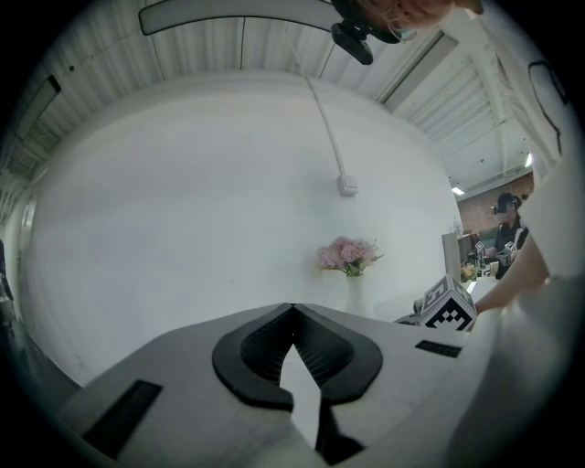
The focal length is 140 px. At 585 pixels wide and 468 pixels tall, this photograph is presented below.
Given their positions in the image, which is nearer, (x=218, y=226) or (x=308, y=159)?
(x=218, y=226)

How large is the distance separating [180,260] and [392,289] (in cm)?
95.2

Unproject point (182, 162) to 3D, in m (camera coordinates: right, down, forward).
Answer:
(-0.491, -0.320, 0.471)

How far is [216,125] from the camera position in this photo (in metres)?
0.539

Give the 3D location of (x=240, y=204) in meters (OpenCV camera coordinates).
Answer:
(-0.201, -0.115, 0.500)

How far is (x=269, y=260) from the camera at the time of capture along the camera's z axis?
488mm

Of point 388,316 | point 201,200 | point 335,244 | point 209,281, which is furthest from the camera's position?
point 388,316

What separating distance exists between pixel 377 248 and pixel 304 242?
0.372 meters

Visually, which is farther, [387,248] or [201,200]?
[387,248]

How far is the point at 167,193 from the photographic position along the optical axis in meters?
0.436

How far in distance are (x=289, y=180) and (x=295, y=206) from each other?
120 mm

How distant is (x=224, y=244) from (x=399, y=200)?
3.207ft

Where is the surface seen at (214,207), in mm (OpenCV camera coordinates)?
(-299, -100, 475)

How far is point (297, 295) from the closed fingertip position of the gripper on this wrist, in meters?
0.413

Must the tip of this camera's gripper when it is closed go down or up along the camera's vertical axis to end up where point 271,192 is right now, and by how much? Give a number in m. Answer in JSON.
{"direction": "up", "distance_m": 0.223}

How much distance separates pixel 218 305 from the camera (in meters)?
0.416

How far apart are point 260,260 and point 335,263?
0.861 feet

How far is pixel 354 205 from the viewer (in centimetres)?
62.2

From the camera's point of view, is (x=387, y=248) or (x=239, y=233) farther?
(x=387, y=248)

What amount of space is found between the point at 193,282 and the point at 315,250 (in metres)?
0.470

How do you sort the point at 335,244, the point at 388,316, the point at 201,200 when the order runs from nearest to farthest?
the point at 335,244, the point at 201,200, the point at 388,316

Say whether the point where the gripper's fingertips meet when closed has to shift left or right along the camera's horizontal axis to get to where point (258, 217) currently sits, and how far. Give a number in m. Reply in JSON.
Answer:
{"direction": "left", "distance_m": 0.141}

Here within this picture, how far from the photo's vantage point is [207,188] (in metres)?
0.480

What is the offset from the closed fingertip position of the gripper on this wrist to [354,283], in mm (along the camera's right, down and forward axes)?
(190, 109, 306)

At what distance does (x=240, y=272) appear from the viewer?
45.7 cm

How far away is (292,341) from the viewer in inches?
4.03

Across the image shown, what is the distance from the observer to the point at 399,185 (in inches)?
29.83
